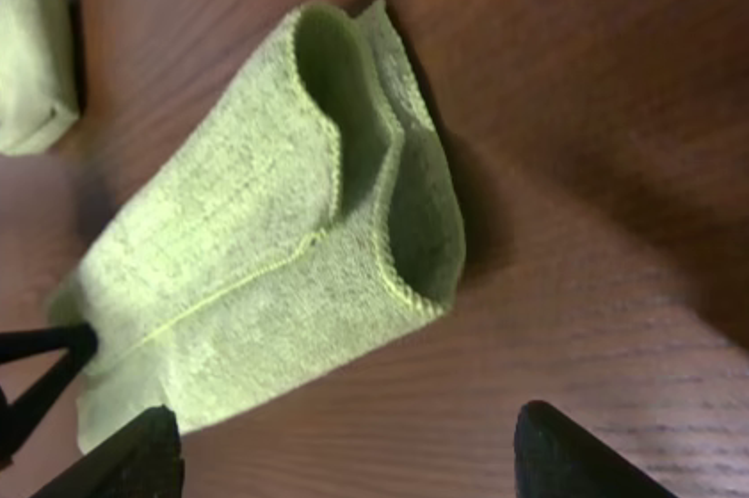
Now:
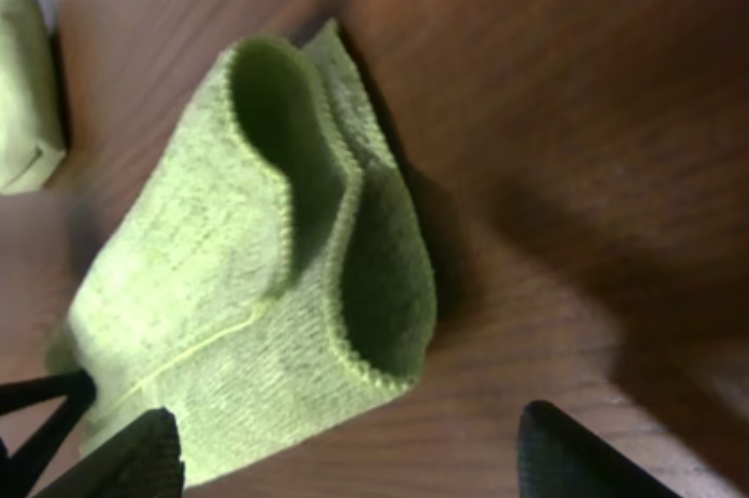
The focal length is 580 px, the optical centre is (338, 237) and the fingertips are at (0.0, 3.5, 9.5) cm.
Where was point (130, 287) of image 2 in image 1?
[156, 236]
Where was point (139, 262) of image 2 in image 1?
[172, 210]
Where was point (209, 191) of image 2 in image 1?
[259, 139]
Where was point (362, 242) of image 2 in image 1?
[401, 193]
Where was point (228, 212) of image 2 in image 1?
[274, 161]
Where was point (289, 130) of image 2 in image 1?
[336, 92]
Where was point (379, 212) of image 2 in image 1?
[417, 168]
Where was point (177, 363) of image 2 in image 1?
[200, 309]
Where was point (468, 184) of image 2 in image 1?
[499, 146]
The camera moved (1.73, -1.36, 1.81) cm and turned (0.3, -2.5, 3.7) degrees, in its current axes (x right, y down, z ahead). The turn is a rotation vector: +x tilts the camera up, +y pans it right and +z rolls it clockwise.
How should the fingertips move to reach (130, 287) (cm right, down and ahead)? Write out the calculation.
Match in image 1: (156, 236)
Lens distortion: small
Corrected for the turn = (156, 236) rotated by (-0.3, 2.5, -3.7) degrees = (184, 250)
Shift in x = 184 - 130 = 54 px
Pixels from centre = 184 - 338 = -154 px
Depth = (focal length * move right - pixels from centre * move ahead) / shift = (580 * 1.73 - (-154) * 1.81) / 54 = (1003.4 - (-278.74)) / 54 = 1282.14 / 54 = 23.7 cm
Right of the camera = (x - centre x) * depth / focal length = (130 - 338) * 23.7 / 580 = -8.5 cm
Down from the camera = (y - centre y) * depth / focal length = (287 - 237) * 23.7 / 580 = 2.0 cm
Offset = (right, down, depth) - fingertips = (-8.5, 2.0, 23.7) - (0.0, 3.5, 9.5) = (-8.5, -1.5, 14.2) cm
Would closing now pinch that exact spot? no
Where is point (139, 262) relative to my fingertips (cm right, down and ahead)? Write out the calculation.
Match in image 1: (172, 210)
Lens distortion: small
Corrected for the turn = (172, 210) rotated by (-0.3, 2.5, -3.7) degrees = (198, 223)
Shift in x = 198 - 139 = 59 px
Pixels from centre = 198 - 338 = -140 px
Depth = (focal length * move right - pixels from centre * move ahead) / shift = (580 * 1.73 - (-140) * 1.81) / 59 = (1003.4 - (-253.4)) / 59 = 1256.8 / 59 = 21.3 cm
Right of the camera = (x - centre x) * depth / focal length = (139 - 338) * 21.3 / 580 = -7.3 cm
Down from the camera = (y - centre y) * depth / focal length = (262 - 237) * 21.3 / 580 = 0.9 cm
Offset = (right, down, depth) - fingertips = (-7.3, 0.9, 21.3) - (0.0, 3.5, 9.5) = (-7.3, -2.6, 11.8) cm
Would closing now pinch that exact spot? no
